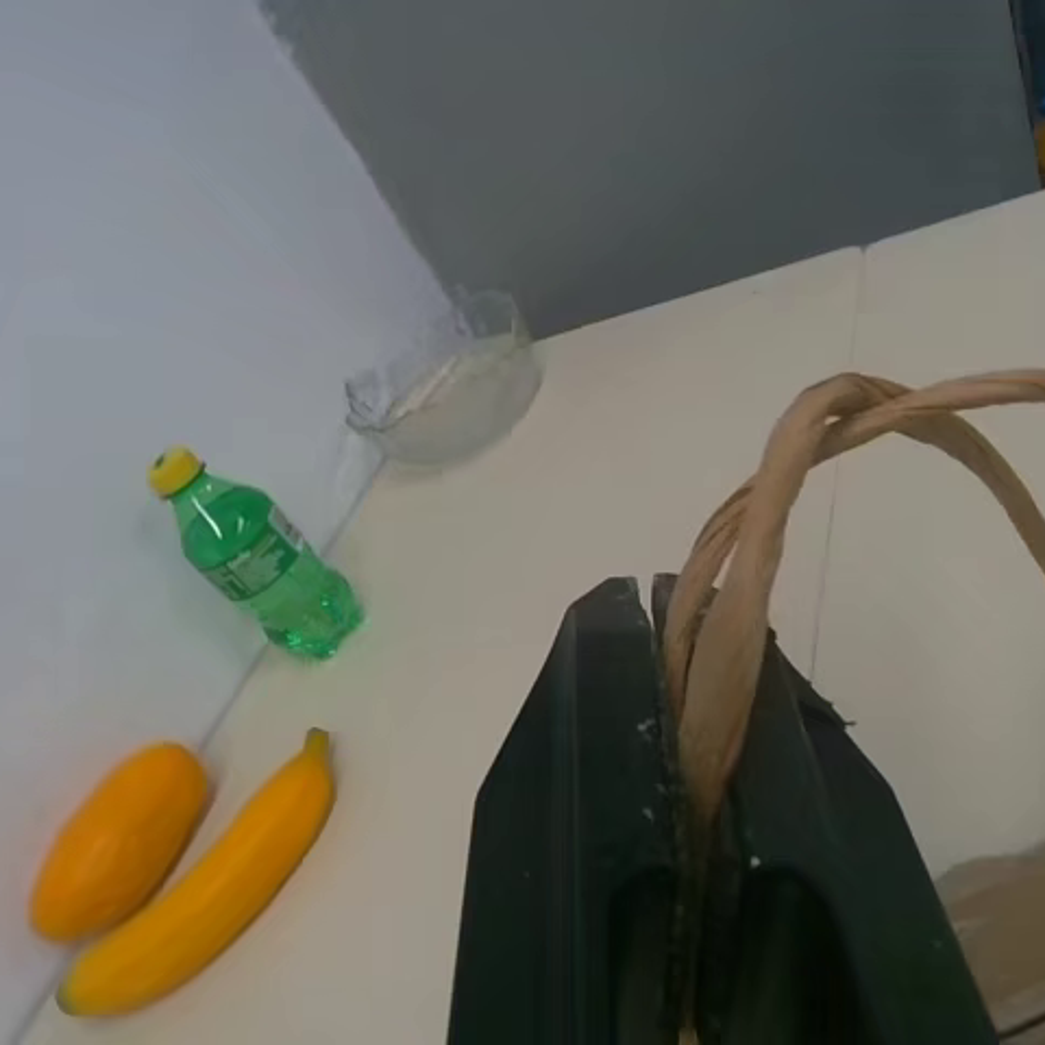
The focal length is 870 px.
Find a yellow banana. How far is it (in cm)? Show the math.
Location: (203, 884)
Opposite edges: (192, 868), (248, 926)
Size in the image = √((248 − 192)² + (926 − 868)²) = 81 px
Physical size ≈ 3.9 cm
Distance = focal length × physical size ÷ size in the image = 870 × 3.9 ÷ 81 = 41.9 cm
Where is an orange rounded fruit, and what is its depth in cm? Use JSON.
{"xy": [114, 841], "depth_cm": 44.9}
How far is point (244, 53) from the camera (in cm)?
68.2
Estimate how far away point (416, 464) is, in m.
0.672
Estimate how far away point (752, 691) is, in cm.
6.7
